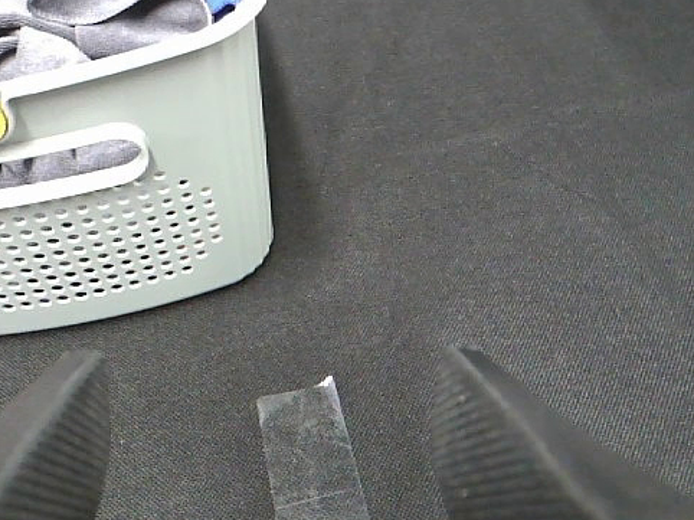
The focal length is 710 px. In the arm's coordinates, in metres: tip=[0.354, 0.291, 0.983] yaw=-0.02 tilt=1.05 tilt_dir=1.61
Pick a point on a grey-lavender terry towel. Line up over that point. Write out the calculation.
Grey-lavender terry towel: pixel (71, 7)
Spot straight below the gripper: below the image
Gap right in the image ≈ -0.138 m
Gap up in the image ≈ 0.344 m
Image right, in the arm's axes = (cos(yaw), sin(yaw)) = (cos(-0.02), sin(-0.02)) = (1.000, -0.020)
Image up, in the arm's axes = (-sin(yaw), cos(yaw)) = (0.020, 1.000)
Move = gap right × image right + gap up × image up = -0.138 × (1.000, -0.020) + 0.344 × (0.020, 1.000) = (-0.131, 0.347) m
Goal = tip + move = (0.354, 0.291) + (-0.131, 0.347) = (0.223, 0.638) m
Length of the move = √((-0.131)² + 0.347²) = 0.371 m
Lined up already (within 0.02 m)? 0.371 ≥ 0.02, so no
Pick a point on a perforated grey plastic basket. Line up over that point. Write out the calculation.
Perforated grey plastic basket: pixel (100, 261)
Spot straight below the gripper: below the image
Gap right in the image ≈ -0.104 m
Gap up in the image ≈ 0.172 m
Image right, in the arm's axes = (cos(yaw), sin(yaw)) = (cos(-0.02), sin(-0.02)) = (1.000, -0.020)
Image up, in the arm's axes = (-sin(yaw), cos(yaw)) = (0.020, 1.000)
Move = gap right × image right + gap up × image up = -0.104 × (1.000, -0.020) + 0.172 × (0.020, 1.000) = (-0.101, 0.174) m
Goal = tip + move = (0.354, 0.291) + (-0.101, 0.174) = (0.253, 0.465) m
Length of the move = √((-0.101)² + 0.174²) = 0.201 m
Lined up already (within 0.02 m)? 0.201 ≥ 0.02, so no
